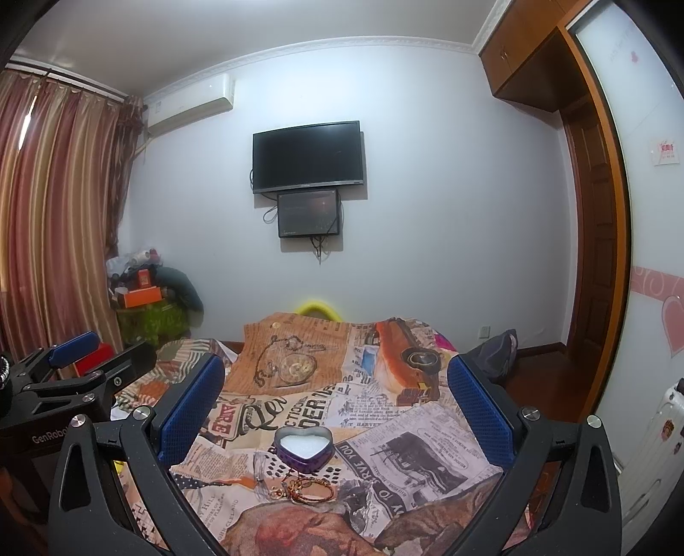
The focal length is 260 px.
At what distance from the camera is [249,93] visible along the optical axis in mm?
1602

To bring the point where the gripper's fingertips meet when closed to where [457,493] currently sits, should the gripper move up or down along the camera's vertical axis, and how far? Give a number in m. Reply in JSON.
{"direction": "down", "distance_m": 0.263}

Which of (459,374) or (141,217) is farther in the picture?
(141,217)

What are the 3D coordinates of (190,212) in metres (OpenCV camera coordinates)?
(-1.109, -0.549, 1.797)

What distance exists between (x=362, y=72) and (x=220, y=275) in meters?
1.866

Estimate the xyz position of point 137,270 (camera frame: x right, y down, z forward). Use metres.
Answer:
(-1.314, -0.082, 1.423)

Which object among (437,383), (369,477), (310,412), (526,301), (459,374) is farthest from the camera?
(526,301)

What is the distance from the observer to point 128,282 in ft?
4.781

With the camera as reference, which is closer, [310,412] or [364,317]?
[310,412]

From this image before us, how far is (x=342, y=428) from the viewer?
46.9 centimetres

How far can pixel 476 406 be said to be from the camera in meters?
0.086

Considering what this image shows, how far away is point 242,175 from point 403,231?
119.8 centimetres

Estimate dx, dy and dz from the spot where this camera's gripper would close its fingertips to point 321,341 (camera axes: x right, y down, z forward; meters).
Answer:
(-0.042, 0.176, 0.812)

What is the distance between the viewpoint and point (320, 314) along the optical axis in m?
1.809

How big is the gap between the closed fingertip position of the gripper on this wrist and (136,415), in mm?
96

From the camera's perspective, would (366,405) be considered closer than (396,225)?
Yes

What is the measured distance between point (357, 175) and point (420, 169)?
43.7 cm

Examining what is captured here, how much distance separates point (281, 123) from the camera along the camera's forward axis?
162.3 centimetres

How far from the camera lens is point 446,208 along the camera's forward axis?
5.230 feet

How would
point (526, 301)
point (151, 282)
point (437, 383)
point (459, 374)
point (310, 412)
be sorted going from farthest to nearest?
point (526, 301) > point (151, 282) > point (437, 383) > point (310, 412) > point (459, 374)

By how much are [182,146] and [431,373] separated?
2.334 metres

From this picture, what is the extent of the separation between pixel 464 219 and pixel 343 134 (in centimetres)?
98.9

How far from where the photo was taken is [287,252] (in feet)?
5.788

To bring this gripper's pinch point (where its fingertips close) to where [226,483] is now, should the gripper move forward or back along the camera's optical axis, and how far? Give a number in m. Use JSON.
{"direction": "forward", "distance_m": 0.161}

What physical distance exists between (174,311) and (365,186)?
1.625 m

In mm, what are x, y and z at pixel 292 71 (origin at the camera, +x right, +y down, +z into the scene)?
(-315, -1630, 1539)

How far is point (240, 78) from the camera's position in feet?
5.194
